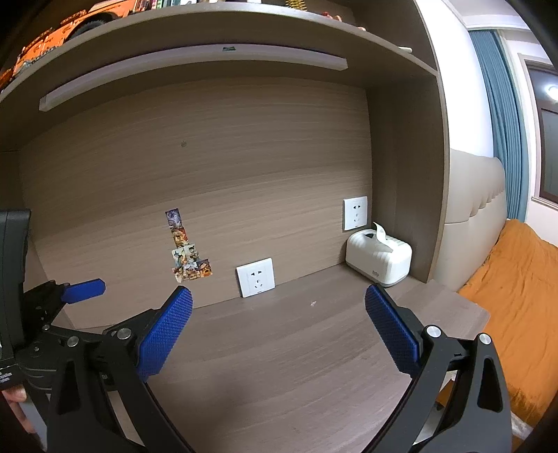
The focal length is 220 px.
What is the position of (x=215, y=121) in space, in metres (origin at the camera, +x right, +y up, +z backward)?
(-0.121, 0.210, -0.367)

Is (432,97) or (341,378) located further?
(432,97)

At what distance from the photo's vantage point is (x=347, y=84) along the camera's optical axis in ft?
1.417

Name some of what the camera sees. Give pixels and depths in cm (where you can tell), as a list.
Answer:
- orange blanket (515,278)
- shelf (209,21)
- white tissue box (378,258): 46.1 cm

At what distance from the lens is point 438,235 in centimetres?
39.4

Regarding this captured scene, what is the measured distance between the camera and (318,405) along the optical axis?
9.01 inches

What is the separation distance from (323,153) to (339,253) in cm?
28.1

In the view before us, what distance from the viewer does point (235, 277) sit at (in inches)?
19.07

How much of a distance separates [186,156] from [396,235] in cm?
53.8

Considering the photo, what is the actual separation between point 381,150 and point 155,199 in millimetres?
553

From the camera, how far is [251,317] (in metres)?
0.430

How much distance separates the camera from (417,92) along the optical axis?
1.089 ft

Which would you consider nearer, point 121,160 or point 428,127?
point 121,160

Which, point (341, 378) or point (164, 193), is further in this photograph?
point (164, 193)

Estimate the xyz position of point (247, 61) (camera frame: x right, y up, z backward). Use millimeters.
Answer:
(-50, 278, -273)

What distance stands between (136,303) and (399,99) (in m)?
0.797

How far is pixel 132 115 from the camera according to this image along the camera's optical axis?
29.7 centimetres

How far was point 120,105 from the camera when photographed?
27.9cm
